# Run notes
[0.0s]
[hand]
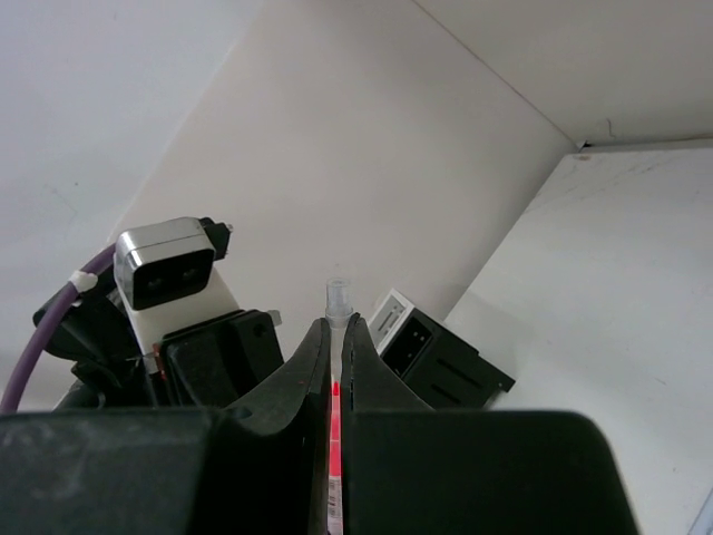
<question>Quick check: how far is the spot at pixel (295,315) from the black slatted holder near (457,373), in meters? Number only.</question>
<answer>0.346</answer>
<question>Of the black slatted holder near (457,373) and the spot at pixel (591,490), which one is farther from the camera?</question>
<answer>black slatted holder near (457,373)</answer>
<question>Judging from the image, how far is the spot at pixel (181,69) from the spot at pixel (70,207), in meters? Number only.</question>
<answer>0.288</answer>
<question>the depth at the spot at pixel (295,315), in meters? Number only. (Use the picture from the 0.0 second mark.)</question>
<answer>0.791</answer>
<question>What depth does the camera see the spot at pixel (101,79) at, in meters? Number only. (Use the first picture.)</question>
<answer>0.682</answer>
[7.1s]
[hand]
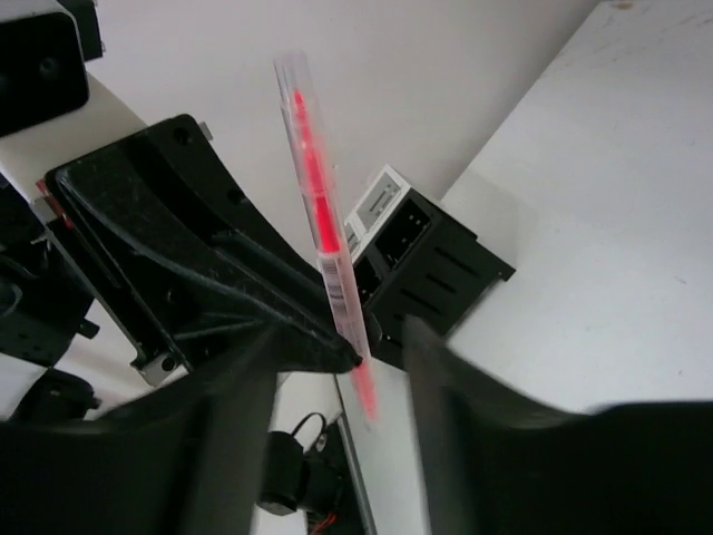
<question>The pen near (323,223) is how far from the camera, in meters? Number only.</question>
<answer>0.125</answer>
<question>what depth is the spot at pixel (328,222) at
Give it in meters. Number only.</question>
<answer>0.125</answer>
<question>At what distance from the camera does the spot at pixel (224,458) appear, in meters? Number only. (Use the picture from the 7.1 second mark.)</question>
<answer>0.086</answer>
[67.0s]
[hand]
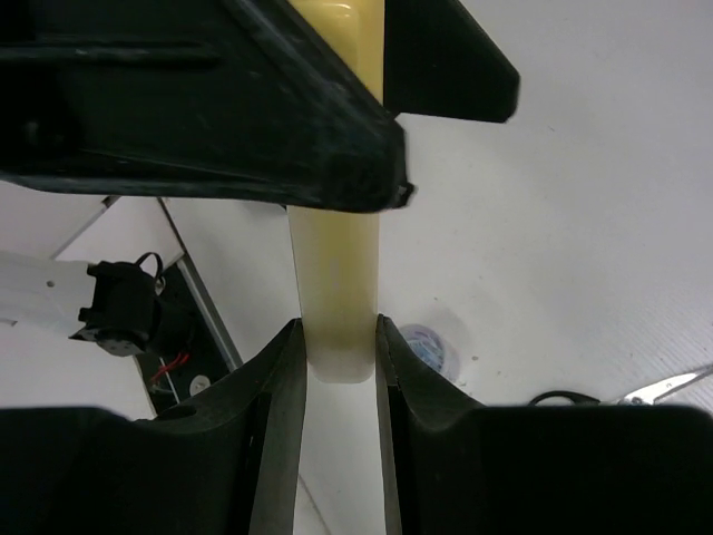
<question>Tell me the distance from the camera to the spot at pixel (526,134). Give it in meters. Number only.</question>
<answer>0.464</answer>
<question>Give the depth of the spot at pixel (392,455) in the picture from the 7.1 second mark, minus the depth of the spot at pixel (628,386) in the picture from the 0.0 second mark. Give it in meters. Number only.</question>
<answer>0.125</answer>
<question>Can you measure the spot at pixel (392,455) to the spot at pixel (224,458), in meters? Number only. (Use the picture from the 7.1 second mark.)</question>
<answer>0.515</answer>
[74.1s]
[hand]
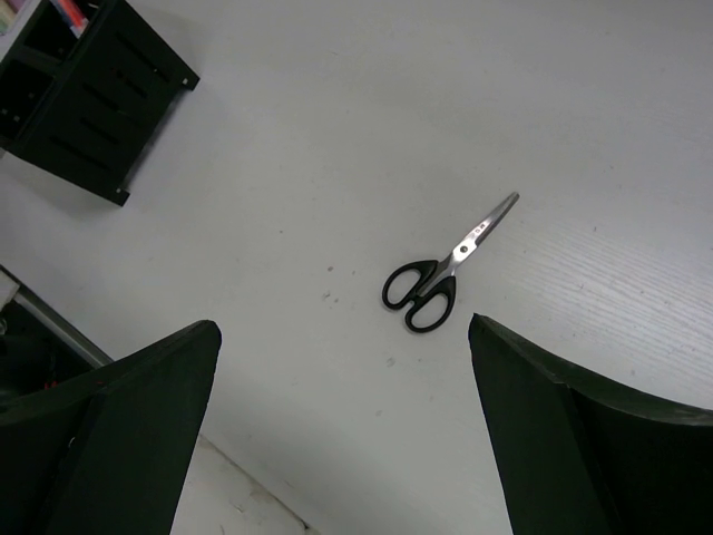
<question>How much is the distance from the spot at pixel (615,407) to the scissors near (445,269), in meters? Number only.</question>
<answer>0.332</answer>
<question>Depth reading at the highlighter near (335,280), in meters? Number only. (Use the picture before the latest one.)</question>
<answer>0.118</answer>
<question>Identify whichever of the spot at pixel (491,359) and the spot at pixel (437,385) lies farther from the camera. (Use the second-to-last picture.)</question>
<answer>spot at pixel (491,359)</answer>
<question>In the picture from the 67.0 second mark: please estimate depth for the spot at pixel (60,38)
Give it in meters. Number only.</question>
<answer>0.078</answer>
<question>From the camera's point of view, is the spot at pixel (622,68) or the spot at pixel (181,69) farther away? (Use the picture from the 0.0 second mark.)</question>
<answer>spot at pixel (181,69)</answer>
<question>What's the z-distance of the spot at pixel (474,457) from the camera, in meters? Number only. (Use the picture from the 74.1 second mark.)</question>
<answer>0.360</answer>
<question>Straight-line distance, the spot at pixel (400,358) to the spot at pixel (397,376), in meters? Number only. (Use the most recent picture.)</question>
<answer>0.016</answer>
